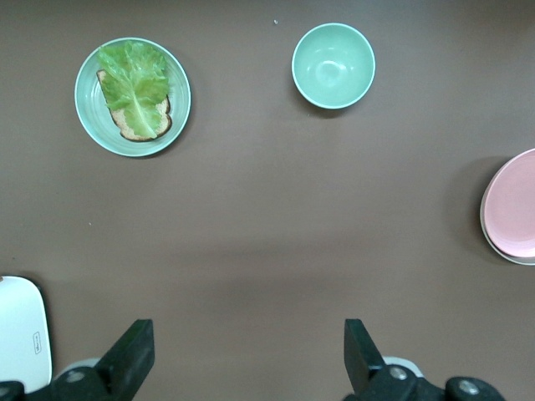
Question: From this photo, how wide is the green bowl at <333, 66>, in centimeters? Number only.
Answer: 13.6

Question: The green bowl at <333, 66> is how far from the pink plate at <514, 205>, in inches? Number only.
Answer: 16.0

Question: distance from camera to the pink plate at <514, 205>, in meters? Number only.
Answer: 0.573

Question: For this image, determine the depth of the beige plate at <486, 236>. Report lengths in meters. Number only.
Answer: 0.563

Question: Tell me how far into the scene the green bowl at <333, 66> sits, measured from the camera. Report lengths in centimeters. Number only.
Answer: 55.9

